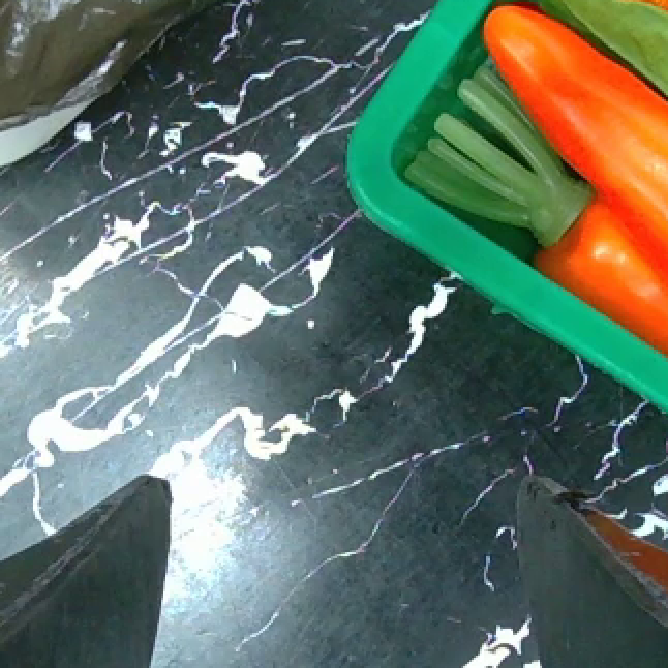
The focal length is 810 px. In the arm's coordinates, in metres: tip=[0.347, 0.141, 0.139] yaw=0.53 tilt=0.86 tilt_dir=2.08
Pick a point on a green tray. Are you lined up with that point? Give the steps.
Green tray: pixel (487, 253)
Going straight down, the gripper lands at: (343, 449)
Error right in the picture ≈ 0.037 m
Error up in the picture ≈ 0.056 m
Picture right, in the arm's axes = (cos(yaw), sin(yaw)) = (cos(0.53), sin(0.53)) = (0.863, 0.506)
Picture up, in the arm's axes = (-sin(yaw), cos(yaw)) = (-0.506, 0.863)
Move = error right × picture right + error up × picture up = 0.037 × (0.863, 0.506) + 0.056 × (-0.506, 0.863) = (0.004, 0.067) m
Goal = tip + move = (0.347, 0.141) + (0.004, 0.067) = (0.351, 0.208) m
Length of the move = √(0.004² + 0.067²) = 0.067 m
Lined up (within 0.02 m)? 0.067 ≥ 0.02, so no
